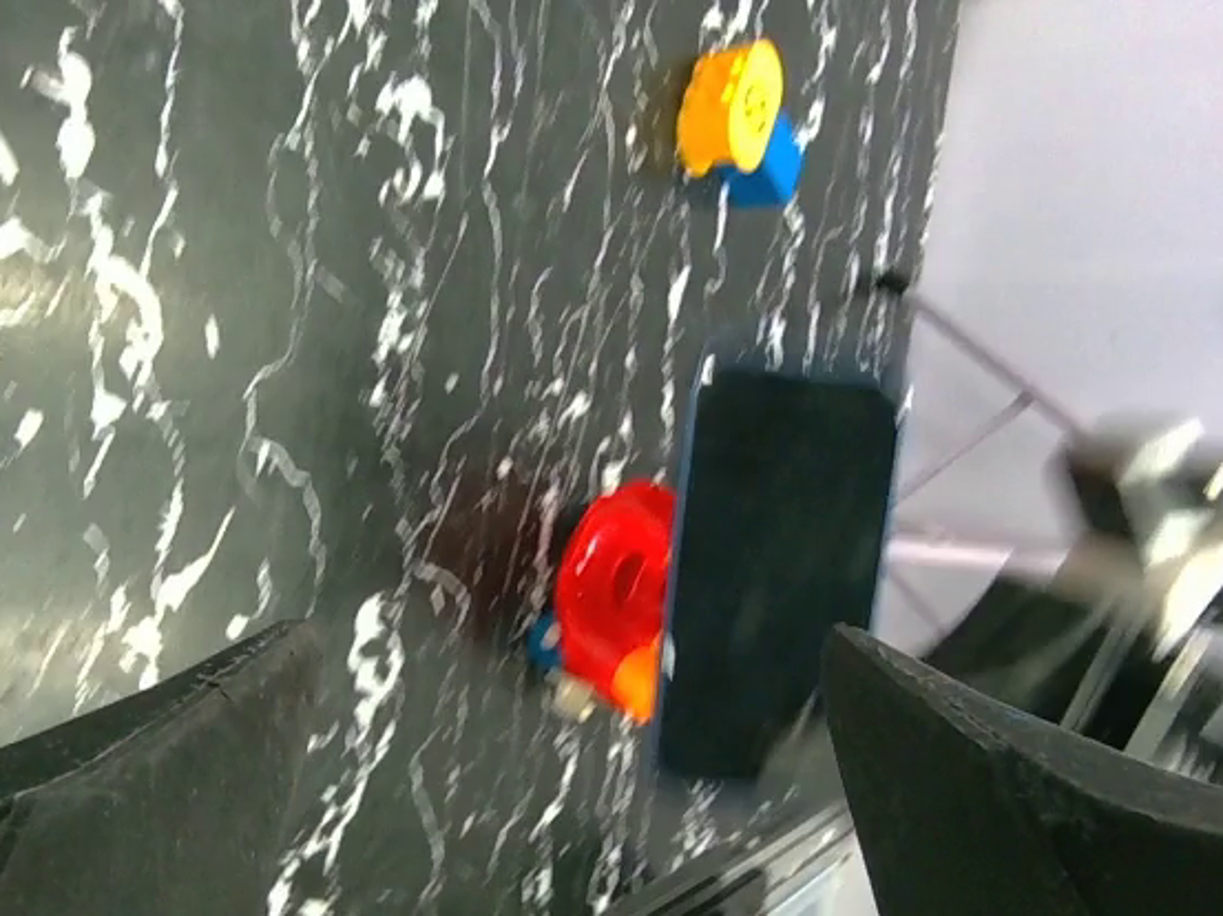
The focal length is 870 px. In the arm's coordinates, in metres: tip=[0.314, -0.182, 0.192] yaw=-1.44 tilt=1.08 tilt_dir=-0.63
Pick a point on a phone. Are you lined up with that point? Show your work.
Phone: pixel (775, 565)
Going straight down, the gripper lands at: (106, 533)
Gap right in the image ≈ 0.137 m
Gap up in the image ≈ -0.012 m
Image right, in the arm's axes = (cos(yaw), sin(yaw)) = (cos(-1.44), sin(-1.44)) = (0.130, -0.991)
Image up, in the arm's axes = (-sin(yaw), cos(yaw)) = (0.991, 0.130)
Move = gap right × image right + gap up × image up = 0.137 × (0.130, -0.991) + (-0.012) × (0.991, 0.130) = (0.006, -0.137) m
Target = tip + move = (0.314, -0.182) + (0.006, -0.137) = (0.320, -0.319) m
Distance to move = √(0.006² + (-0.137)²) = 0.137 m
Lined up (within 0.02 m)? 0.137 ≥ 0.02, so no
